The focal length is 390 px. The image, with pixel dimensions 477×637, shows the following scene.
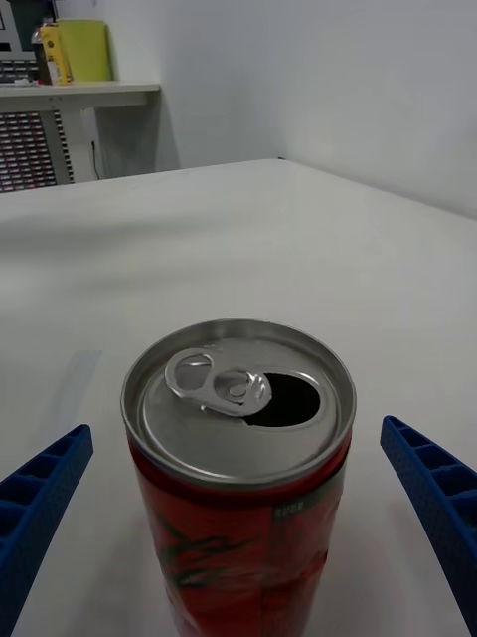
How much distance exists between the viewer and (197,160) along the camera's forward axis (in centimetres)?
122.4

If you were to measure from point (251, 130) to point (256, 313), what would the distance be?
737 millimetres

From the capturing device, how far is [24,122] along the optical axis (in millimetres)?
2568

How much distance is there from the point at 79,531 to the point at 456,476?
0.478 ft

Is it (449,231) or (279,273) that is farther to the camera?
(449,231)

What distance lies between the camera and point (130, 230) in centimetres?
46.6

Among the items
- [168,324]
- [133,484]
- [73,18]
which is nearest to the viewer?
[133,484]

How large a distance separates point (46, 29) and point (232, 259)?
133.7 centimetres

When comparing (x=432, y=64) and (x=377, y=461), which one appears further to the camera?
(x=432, y=64)

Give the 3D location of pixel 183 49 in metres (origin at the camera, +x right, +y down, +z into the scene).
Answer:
(-0.146, -0.778, 1.104)

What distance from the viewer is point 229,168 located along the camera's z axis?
73.0 cm

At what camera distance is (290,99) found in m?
0.75

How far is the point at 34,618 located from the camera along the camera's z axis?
0.14m

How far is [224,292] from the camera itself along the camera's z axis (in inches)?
13.25

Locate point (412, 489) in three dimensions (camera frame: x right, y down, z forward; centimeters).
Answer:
(5.5, 5.1, 11.9)

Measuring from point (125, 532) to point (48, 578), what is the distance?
3.1 centimetres

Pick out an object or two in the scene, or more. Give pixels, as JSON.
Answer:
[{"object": "can", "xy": [239, 478]}]

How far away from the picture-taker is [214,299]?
32.7 cm
